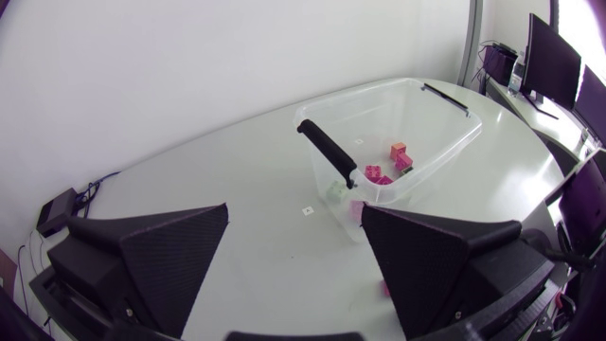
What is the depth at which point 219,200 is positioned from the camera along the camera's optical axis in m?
0.419

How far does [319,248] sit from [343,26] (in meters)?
0.652

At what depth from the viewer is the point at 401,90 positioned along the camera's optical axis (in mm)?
383

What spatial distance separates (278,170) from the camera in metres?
0.468

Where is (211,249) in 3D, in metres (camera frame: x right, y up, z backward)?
(-0.037, -0.043, -0.085)

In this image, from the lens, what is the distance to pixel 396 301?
6.4 centimetres

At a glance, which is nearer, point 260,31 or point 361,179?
point 361,179

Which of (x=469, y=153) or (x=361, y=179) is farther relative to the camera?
(x=469, y=153)

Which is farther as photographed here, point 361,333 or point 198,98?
point 198,98

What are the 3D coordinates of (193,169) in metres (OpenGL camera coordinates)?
(-0.252, -0.037, -0.498)

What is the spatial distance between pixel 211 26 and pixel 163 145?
1.219 feet

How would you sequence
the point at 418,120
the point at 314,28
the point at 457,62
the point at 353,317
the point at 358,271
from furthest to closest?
1. the point at 457,62
2. the point at 314,28
3. the point at 418,120
4. the point at 358,271
5. the point at 353,317

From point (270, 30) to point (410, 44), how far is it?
0.668m

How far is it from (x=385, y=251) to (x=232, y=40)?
0.576m

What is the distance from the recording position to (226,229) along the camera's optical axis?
366 mm

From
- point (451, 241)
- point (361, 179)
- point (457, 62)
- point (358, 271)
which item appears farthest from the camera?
point (457, 62)

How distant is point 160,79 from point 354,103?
47.9 centimetres

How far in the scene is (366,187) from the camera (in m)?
0.199

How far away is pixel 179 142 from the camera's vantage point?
1.929 feet

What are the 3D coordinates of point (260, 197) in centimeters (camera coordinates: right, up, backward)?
(-6.6, -8.5, -41.8)

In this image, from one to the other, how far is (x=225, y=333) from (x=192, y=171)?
1.245ft

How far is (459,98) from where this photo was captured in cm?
67.3

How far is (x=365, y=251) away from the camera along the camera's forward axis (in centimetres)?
31.1
